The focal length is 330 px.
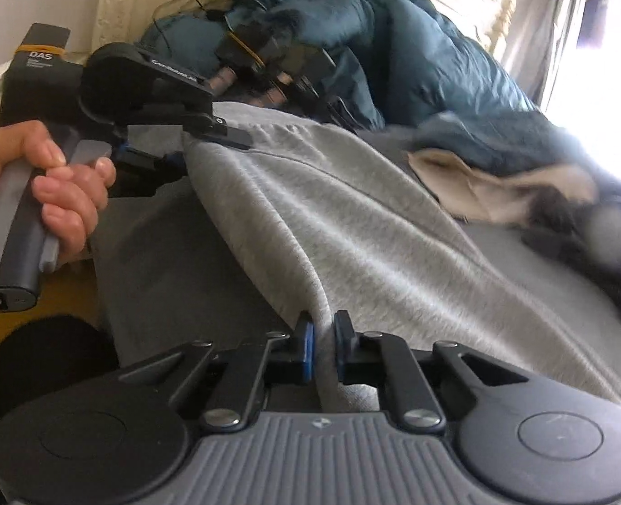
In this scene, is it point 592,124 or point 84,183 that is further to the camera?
point 592,124

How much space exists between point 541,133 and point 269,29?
58.6 centimetres

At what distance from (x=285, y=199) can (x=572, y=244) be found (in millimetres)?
447

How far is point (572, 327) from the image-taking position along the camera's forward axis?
0.910ft

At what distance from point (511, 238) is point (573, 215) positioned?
12.4cm

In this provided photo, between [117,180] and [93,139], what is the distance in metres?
0.058

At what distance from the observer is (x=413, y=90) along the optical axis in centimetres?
67.0

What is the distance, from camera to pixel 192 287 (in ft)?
0.724

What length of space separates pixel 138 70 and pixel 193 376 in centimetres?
19.3

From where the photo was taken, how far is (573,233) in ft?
1.301

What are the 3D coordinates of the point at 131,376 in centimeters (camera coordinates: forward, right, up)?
(7.0, -4.3, -3.0)

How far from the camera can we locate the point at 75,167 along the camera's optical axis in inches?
6.26

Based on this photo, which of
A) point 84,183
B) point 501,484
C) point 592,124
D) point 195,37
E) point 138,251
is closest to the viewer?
point 501,484

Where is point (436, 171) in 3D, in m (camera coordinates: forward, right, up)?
(0.508, 0.203, 0.130)

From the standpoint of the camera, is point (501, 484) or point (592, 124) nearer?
point (501, 484)

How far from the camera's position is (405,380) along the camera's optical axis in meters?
0.071

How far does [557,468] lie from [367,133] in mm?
629

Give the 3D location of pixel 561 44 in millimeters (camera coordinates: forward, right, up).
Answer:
(1397, 1607, 1324)

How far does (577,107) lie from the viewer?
69.34 inches

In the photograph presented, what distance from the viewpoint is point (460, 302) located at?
0.655ft

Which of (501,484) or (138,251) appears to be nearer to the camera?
(501,484)

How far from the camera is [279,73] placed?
1.475 ft

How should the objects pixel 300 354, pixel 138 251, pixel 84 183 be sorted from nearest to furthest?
pixel 300 354, pixel 84 183, pixel 138 251
